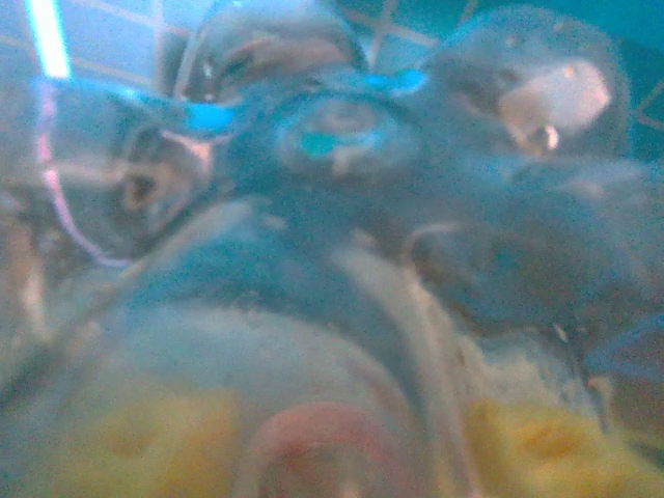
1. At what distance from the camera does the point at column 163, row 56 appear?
22.3 centimetres.
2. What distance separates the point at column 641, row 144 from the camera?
23.5 centimetres.
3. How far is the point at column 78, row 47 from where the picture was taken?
22.3 centimetres.
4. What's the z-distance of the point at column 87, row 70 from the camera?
23.2 centimetres.
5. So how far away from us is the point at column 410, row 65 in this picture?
21.4 centimetres.
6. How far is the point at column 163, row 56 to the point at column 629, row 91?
25.4 centimetres.
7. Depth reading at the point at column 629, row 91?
21.4 centimetres.
